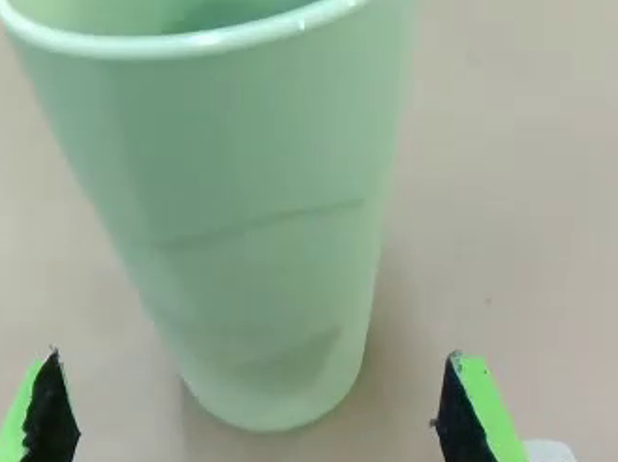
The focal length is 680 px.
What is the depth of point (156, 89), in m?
0.106
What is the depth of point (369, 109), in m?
0.125
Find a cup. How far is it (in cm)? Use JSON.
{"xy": [224, 141], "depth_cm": 11.5}
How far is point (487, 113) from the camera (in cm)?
31.8
